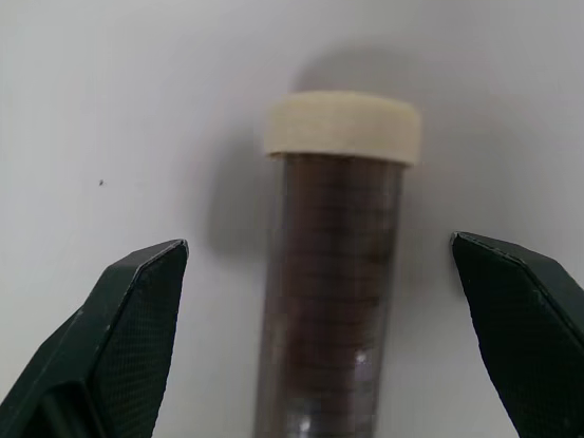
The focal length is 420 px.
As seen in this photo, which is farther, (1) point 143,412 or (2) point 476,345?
(2) point 476,345

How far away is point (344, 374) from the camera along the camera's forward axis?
0.281 feet

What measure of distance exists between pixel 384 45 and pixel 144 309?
0.08 m

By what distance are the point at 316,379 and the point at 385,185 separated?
0.142ft

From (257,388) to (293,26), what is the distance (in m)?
0.09

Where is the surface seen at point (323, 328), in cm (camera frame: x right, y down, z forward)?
(0.6, 2.2, 8.5)

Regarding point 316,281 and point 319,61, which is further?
point 319,61

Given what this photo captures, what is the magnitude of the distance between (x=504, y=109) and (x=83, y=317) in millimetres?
100

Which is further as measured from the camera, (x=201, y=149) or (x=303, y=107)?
(x=201, y=149)

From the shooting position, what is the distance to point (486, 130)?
101mm

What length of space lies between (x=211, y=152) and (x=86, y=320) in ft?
0.20

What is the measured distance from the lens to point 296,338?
8.6cm

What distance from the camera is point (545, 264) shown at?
0.07m

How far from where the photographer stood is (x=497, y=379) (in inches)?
3.22

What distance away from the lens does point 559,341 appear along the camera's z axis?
0.07 metres

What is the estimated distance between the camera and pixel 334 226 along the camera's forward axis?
87mm

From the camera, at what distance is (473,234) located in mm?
100

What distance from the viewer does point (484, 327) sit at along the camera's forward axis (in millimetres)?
87

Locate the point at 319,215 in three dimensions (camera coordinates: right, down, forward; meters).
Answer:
(0.006, -0.001, 0.087)

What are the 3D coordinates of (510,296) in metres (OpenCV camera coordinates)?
(0.040, 0.014, 0.077)

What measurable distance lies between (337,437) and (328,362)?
16mm
